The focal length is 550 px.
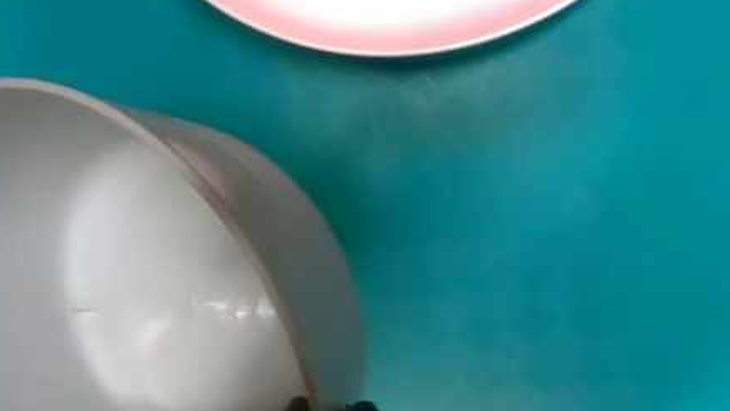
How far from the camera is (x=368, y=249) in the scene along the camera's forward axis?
0.182 meters

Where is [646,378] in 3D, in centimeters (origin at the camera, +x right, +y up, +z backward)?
(9.1, -5.6, -17.8)

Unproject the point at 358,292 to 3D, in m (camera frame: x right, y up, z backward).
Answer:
(-0.003, -0.029, -0.182)

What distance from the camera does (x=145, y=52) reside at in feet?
0.599

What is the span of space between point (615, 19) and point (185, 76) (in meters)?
0.136

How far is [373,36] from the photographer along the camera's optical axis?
16.4 centimetres

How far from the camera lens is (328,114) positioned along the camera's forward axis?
179 mm

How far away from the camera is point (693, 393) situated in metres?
0.177

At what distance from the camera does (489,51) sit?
174mm

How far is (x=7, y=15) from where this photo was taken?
0.186m

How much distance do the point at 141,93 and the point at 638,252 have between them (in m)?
0.171

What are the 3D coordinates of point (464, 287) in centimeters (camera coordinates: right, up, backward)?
(3.2, -2.7, -18.0)

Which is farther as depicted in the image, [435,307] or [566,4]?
[435,307]

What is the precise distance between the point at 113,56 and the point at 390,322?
0.429 ft

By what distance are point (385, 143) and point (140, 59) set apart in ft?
0.288

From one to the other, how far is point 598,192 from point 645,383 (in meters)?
0.064

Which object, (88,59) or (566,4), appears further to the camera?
(88,59)

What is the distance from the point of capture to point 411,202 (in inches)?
7.06

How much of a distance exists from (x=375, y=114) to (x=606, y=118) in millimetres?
71

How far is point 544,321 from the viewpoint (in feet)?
0.587
